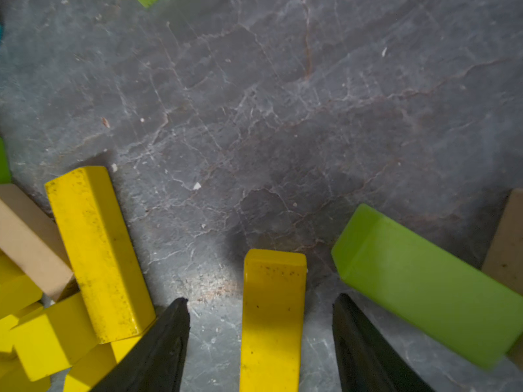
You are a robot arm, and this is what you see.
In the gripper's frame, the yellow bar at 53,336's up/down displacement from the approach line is 2.4cm down.
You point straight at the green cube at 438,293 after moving 6.4cm right and 2.2cm up.
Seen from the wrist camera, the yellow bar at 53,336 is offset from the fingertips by 10.5cm left.
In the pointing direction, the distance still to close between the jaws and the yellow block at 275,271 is 1.4cm.
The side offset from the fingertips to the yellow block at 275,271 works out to 0.7cm right.
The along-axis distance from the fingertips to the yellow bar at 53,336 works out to 0.5cm.
